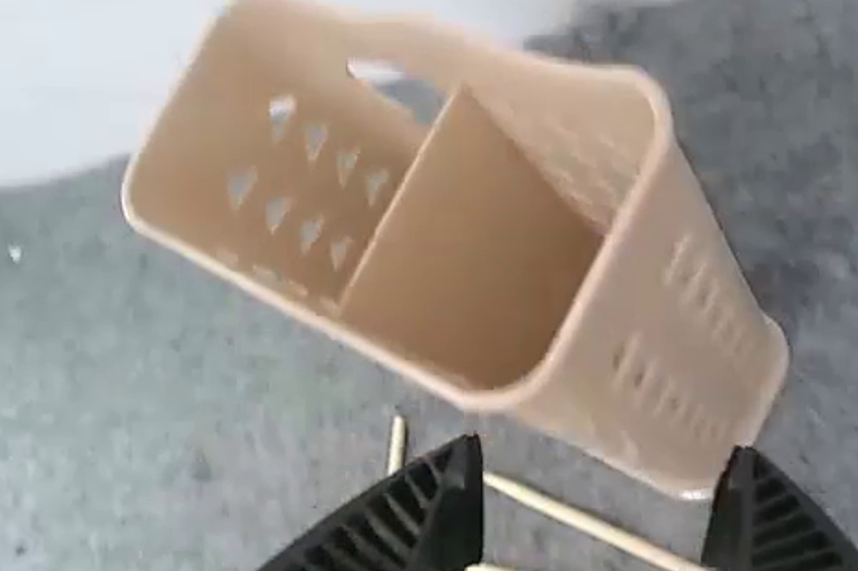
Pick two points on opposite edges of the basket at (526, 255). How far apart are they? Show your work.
Actual size ~ 21.8 cm
Edge pixels: (200, 49), (785, 367)
Size in pixels = sqrt((785 - 200)**2 + (367 - 49)**2) = 666 px
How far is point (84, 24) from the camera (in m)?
0.422
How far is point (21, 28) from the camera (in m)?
0.424
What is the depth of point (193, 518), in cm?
39.3
